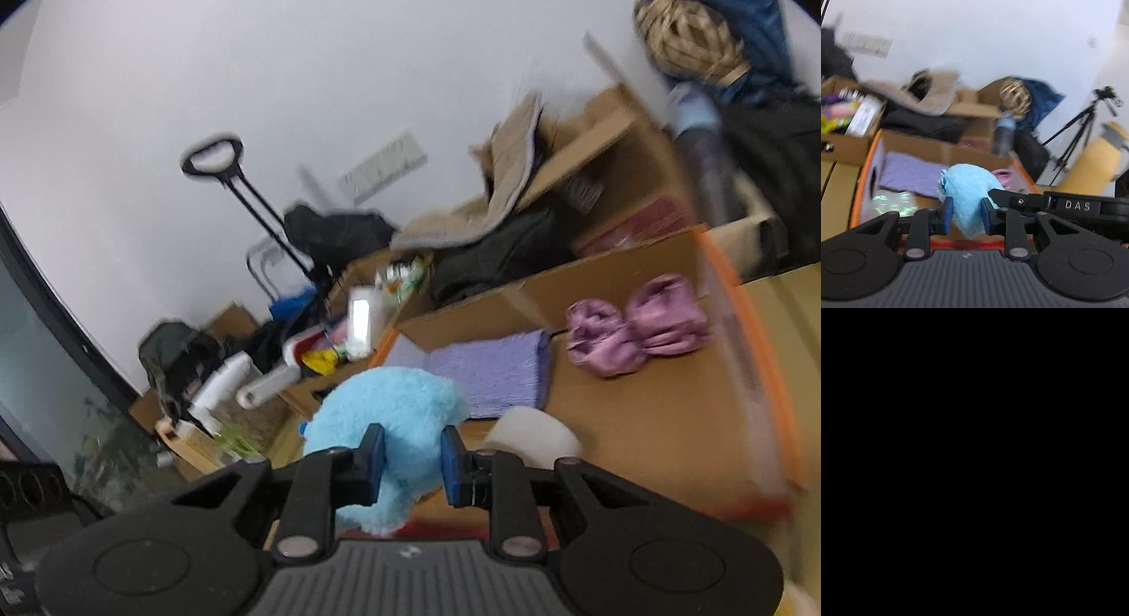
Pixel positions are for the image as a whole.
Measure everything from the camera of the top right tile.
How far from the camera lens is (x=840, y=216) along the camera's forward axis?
0.190m

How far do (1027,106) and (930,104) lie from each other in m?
0.539

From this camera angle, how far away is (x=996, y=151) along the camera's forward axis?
58.5 cm

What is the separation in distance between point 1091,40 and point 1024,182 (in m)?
1.266

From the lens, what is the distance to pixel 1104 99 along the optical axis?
0.820 m

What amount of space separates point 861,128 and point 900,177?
112 millimetres

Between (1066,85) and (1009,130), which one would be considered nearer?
(1009,130)

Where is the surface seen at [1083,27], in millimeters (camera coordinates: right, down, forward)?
(765, -879, 810)

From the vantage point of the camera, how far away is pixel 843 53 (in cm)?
43.6

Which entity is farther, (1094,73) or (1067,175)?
(1094,73)

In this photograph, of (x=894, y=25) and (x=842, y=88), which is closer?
(x=842, y=88)

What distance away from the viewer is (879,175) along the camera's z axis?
0.875ft

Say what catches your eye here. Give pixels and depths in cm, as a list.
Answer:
- yellow chair (1096, 163): 40.7 cm
- dark bottle (1003, 135): 60.5 cm
- tripod (1082, 128): 92.3 cm
- orange-rimmed cardboard box (862, 181): 18.6 cm
- light blue plush toy (969, 189): 15.1 cm

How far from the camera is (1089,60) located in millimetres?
980

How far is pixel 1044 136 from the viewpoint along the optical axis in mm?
1241

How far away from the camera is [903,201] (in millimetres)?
210

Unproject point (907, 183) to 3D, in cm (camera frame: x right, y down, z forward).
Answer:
(-11.3, 5.0, 28.0)

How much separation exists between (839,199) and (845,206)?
0.017m
